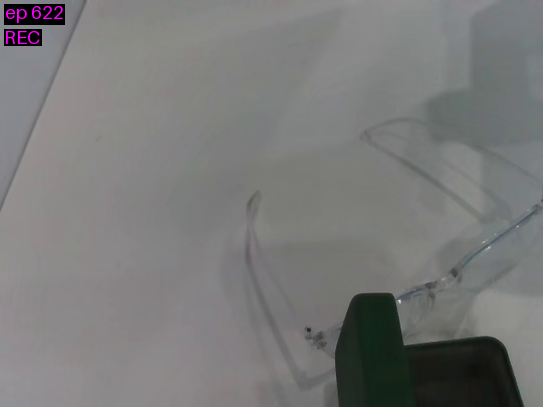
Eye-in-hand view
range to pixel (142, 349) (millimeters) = 336
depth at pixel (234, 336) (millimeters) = 323
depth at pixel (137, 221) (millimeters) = 402
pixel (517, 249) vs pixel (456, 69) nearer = pixel (517, 249)
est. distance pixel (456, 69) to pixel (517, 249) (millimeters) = 161
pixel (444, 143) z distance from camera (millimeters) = 361
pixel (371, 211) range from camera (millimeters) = 346
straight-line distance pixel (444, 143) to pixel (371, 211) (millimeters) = 72
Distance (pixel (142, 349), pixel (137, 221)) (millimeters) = 106
